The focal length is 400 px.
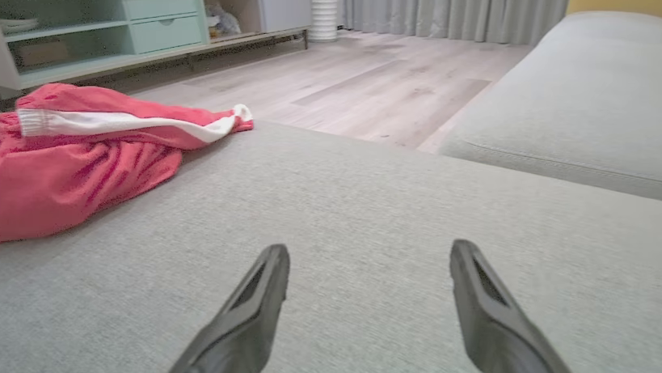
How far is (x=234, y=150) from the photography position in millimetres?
451

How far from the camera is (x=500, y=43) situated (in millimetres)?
3365

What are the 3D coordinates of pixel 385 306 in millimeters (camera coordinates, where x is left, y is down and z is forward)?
(-31, 68, 220)

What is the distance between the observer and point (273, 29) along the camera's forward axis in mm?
2779

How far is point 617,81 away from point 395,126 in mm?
935

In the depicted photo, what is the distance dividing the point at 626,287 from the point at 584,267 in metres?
0.025

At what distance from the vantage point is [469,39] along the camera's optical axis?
11.458 feet

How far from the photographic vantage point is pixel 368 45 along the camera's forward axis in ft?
10.694

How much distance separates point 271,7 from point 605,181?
8.576 ft

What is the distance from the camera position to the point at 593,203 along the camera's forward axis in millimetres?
323

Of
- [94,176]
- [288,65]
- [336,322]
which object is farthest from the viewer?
[288,65]

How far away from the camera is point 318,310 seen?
0.730 feet

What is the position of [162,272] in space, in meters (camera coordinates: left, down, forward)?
(0.110, 0.056, 0.265)

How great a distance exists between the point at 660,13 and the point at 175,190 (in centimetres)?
273.2

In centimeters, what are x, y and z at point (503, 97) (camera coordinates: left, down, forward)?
(-30.8, -15.8, 70.4)

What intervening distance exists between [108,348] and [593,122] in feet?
2.075

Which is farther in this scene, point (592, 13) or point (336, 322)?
point (592, 13)

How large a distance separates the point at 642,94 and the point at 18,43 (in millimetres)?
2322

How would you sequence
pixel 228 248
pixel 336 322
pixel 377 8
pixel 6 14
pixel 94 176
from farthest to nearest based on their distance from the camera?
pixel 377 8
pixel 6 14
pixel 94 176
pixel 228 248
pixel 336 322

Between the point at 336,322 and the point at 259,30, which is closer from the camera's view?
the point at 336,322

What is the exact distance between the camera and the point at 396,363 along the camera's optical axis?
0.616 feet

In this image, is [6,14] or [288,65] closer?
[6,14]

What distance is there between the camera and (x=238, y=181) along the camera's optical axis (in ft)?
1.225
